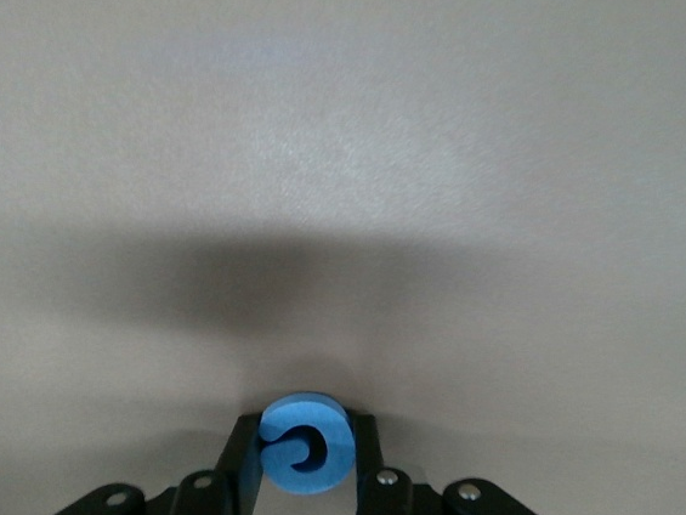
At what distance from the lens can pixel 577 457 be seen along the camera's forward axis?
0.560 ft

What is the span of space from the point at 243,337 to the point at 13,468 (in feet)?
0.30

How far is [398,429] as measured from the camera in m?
0.17

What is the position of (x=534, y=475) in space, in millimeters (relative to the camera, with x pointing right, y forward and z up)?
(70, 170, -80)

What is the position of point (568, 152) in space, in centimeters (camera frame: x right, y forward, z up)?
(7.6, 16.0, 3.5)

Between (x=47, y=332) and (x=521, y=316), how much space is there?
161mm

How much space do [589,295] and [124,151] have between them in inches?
6.46

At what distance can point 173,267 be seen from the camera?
154mm

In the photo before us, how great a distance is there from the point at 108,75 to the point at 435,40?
0.342 ft

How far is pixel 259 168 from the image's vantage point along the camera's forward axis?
0.15 m

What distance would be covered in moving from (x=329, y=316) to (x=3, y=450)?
12.1 centimetres

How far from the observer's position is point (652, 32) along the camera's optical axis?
15.7 centimetres

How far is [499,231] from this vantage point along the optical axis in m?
0.16

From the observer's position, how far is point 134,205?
151 mm

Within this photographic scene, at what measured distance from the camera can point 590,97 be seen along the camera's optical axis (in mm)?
158

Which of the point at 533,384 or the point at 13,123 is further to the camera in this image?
the point at 533,384

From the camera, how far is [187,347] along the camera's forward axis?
0.16 m

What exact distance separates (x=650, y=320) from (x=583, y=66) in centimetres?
9.2

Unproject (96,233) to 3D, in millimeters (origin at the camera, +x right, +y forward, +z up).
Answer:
(-80, 151, 8)
